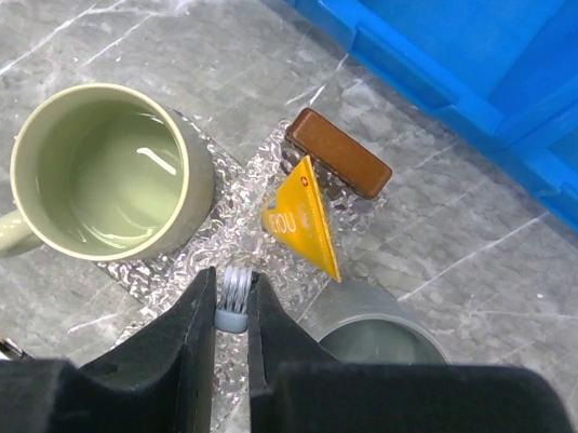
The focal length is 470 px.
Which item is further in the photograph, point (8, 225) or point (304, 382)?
point (8, 225)

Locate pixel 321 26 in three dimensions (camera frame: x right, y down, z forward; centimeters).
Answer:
(2.0, -12.1, 30.1)

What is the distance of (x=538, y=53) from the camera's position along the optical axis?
30.7cm

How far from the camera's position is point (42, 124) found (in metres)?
0.233

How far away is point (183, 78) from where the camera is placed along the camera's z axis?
0.321 metres

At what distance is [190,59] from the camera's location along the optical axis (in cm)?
32.1

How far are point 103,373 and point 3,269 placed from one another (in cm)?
29.5

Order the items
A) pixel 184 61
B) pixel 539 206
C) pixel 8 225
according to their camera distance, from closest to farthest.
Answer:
pixel 8 225, pixel 184 61, pixel 539 206

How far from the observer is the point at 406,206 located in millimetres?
335

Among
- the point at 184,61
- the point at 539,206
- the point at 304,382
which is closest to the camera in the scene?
the point at 304,382

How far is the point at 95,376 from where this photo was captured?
6.9cm

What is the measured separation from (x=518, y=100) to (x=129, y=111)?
22.8 cm

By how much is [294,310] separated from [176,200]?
0.362 feet

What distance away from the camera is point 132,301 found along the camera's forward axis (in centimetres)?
31.9

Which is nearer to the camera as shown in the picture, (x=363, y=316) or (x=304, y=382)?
(x=304, y=382)

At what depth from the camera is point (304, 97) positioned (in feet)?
1.076

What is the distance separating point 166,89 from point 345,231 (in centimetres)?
15.8

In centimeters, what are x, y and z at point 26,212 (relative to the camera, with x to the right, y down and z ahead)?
(-13.2, -0.2, 22.5)

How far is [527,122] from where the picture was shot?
0.871 ft

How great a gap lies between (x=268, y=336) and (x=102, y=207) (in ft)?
0.816

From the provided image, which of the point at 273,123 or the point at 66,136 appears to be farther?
the point at 273,123

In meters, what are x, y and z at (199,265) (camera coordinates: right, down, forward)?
(-0.063, 0.034, 0.322)

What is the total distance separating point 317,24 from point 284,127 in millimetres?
69
